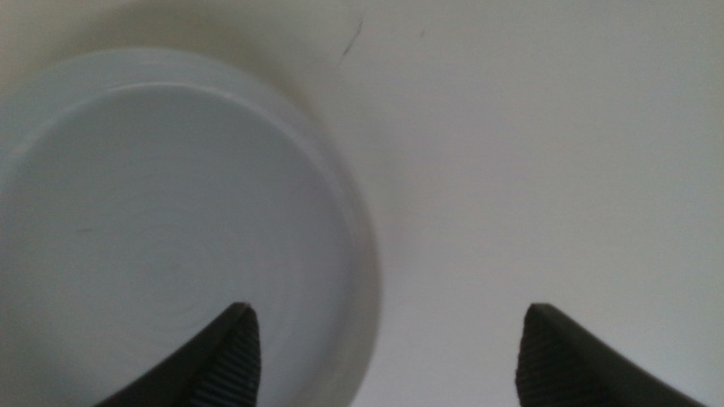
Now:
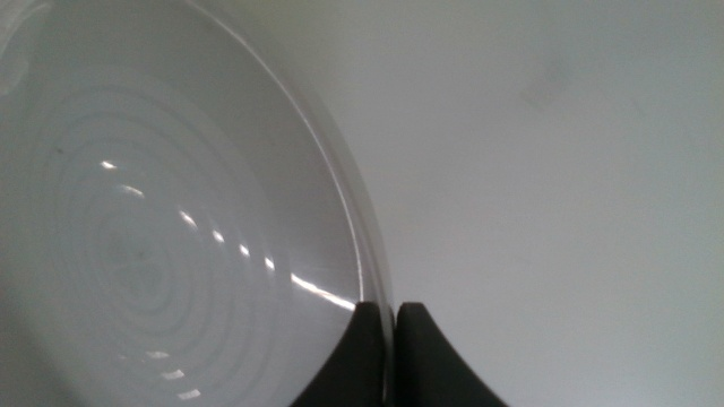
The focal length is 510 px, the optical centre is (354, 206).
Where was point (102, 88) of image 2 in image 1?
out of view
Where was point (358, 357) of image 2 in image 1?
on the gripper
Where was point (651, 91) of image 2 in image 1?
[415, 26]
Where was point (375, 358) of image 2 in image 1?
on the gripper
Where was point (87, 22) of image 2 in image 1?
out of view
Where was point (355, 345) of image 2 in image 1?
on the gripper
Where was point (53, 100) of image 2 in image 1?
out of view
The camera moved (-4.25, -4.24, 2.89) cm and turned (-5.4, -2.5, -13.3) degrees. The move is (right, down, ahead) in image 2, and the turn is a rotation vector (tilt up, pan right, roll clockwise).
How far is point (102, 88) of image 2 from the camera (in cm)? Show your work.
Same point in image 1: out of view, so can't triangulate
Estimated depth ≈ 14.8 cm
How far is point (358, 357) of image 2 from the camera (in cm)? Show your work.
Same point in image 1: it moves with the camera, so can't triangulate
Estimated depth ≈ 8.9 cm
